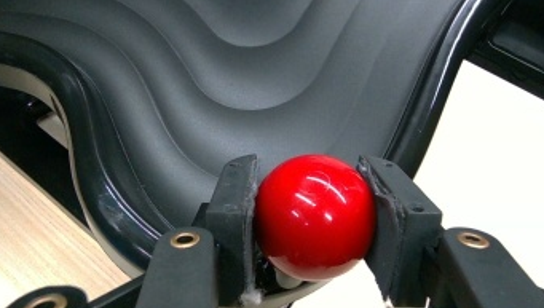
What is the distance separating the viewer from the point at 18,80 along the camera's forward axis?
0.137 meters

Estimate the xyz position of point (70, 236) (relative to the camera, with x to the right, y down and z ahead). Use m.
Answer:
(-0.123, 0.051, 0.211)

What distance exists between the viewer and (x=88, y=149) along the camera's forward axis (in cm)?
12.0

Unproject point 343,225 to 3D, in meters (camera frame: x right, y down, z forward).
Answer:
(0.016, 0.016, 0.079)

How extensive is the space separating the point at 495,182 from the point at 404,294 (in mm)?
297

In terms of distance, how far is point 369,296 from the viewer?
0.723 feet

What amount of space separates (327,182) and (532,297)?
0.044m

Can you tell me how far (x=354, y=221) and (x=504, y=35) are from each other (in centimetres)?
122.6

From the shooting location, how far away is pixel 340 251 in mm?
79

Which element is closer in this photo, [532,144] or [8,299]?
[8,299]

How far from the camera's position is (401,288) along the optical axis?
0.242 feet

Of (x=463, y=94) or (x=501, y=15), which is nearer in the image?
(x=463, y=94)

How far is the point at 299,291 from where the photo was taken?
0.097m

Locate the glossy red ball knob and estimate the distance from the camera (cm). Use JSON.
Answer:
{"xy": [316, 216], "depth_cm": 7.8}

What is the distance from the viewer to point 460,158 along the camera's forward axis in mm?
325

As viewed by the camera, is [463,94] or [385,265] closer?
[385,265]

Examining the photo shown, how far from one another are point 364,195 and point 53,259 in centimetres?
19.6

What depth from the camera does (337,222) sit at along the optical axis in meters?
0.078
